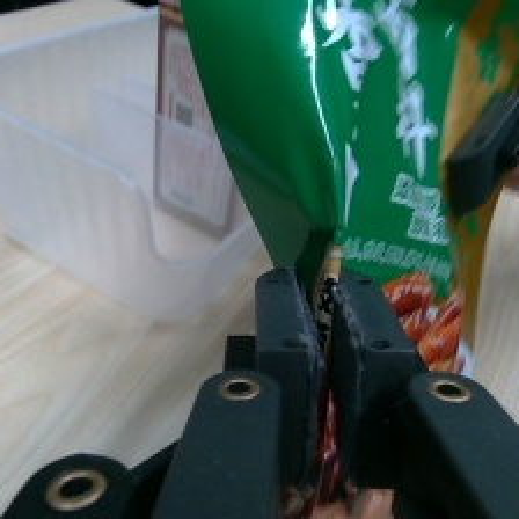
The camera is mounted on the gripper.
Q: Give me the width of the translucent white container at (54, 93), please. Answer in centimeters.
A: 11.2 centimeters.
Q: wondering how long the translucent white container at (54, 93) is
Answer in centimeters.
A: 16.4 centimeters.
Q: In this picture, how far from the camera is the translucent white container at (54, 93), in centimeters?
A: 28.1 centimeters.
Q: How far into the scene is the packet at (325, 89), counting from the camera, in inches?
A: 4.4 inches.
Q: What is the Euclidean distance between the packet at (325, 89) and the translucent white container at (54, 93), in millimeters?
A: 224 millimeters.
